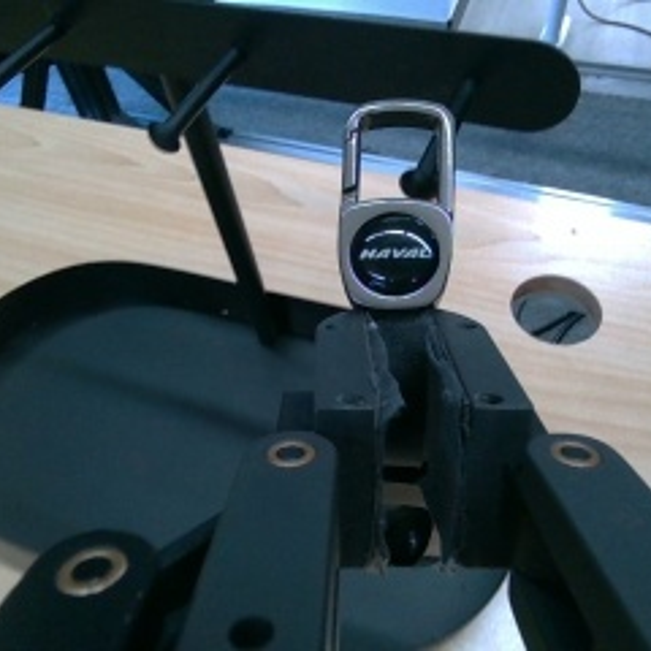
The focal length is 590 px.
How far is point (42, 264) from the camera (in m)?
0.38
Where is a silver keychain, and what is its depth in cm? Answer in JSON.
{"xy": [397, 240], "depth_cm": 11.5}
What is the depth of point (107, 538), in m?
0.06
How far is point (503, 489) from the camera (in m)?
0.08
